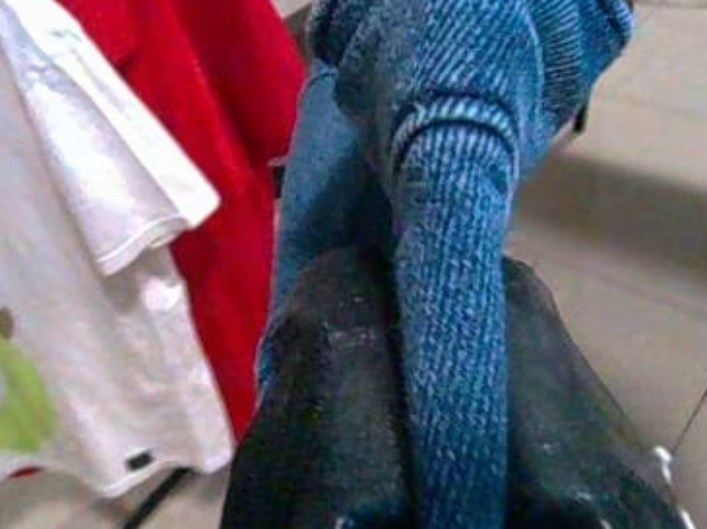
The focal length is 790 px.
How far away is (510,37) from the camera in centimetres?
7.6

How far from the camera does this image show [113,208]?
60.6 cm

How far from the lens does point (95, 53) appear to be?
0.54 metres

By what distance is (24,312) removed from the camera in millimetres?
704

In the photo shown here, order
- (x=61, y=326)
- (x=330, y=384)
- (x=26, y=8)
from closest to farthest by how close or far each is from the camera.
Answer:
(x=330, y=384) → (x=26, y=8) → (x=61, y=326)

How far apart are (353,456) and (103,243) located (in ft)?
1.96

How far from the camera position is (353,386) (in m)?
0.06

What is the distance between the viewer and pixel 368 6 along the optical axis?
0.322 ft

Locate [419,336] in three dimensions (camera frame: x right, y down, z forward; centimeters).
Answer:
(0.5, 0.6, 6.4)

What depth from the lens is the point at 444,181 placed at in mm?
68

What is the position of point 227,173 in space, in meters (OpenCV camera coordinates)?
(-0.110, -0.079, 0.678)

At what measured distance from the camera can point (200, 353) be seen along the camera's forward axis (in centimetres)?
78.5

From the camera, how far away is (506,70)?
2.90 inches

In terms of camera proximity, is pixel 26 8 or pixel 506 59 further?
pixel 26 8

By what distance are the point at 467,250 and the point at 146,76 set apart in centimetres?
59.5

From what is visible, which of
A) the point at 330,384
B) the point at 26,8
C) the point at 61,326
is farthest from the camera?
the point at 61,326

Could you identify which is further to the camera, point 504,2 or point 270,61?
point 270,61

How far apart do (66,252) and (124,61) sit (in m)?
0.17

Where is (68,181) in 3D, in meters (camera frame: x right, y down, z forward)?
(-0.218, -0.064, 0.593)

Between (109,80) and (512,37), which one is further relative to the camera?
(109,80)

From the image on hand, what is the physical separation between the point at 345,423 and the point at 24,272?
2.208ft

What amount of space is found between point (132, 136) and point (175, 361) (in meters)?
0.27

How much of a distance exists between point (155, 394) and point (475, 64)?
0.76 m
